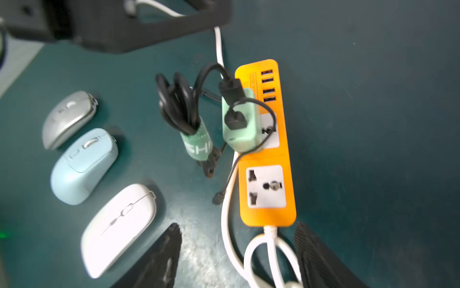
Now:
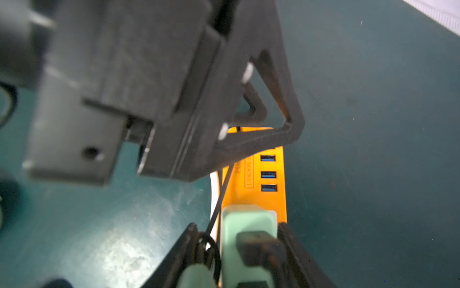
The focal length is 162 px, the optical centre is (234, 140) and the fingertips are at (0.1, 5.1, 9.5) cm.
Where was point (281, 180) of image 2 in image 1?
[278, 93]
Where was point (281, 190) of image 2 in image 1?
[278, 99]
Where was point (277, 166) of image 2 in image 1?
[275, 84]
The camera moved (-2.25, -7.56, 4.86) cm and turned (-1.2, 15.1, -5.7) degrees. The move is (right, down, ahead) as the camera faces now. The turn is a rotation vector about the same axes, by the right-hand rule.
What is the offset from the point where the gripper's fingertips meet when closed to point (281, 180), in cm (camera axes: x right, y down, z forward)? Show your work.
In image 1: (278, 93)
Lens distortion: small, but non-square pixels can throw off triangulation
Estimated depth ≈ 11.9 cm
Right of the camera = (x - centre x) × depth / focal length = (281 - 234) × 11.9 / 162 = 3.5 cm
Down from the camera = (y - centre y) × depth / focal length = (180 - 140) × 11.9 / 162 = 2.9 cm
Offset = (right, down, depth) - fingertips = (3.5, 2.9, 11.9) - (0.1, 5.1, 9.5) = (3.4, -2.2, 2.4) cm
Between the fingers? no
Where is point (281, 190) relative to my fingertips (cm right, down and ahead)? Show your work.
In image 1: (278, 99)
Lens distortion: small, but non-square pixels can throw off triangulation
Estimated depth ≈ 11.7 cm
Right of the camera ≈ 3.3 cm
Down from the camera ≈ 3.4 cm
Offset = (right, down, depth) - fingertips = (3.3, 3.4, 11.7) - (0.1, 5.1, 9.5) = (3.2, -1.7, 2.2) cm
Between the fingers? no
